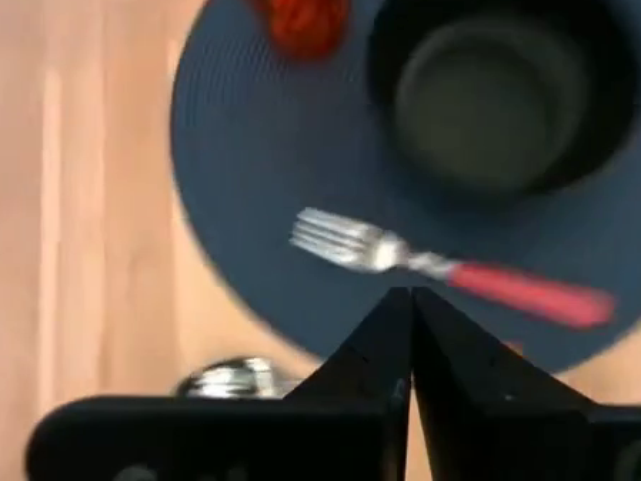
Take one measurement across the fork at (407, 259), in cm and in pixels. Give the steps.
True size ≈ 20.7 cm
Edge pixels: (293, 226), (609, 319)
Apparent size = sqrt((609 - 293)^2 + (319 - 226)^2) = 329 px
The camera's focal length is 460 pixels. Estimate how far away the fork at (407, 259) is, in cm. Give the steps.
Distance from the camera = focal length * true size / apparent size = 460 * 20.7 / 329 = 28.9 cm
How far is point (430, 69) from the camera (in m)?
0.317
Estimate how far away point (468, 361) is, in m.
0.068
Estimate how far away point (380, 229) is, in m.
0.302
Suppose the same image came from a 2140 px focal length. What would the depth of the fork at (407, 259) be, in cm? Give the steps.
Distance from the camera = focal length * true size / apparent size = 2140 * 20.7 / 329 = 134.6 cm
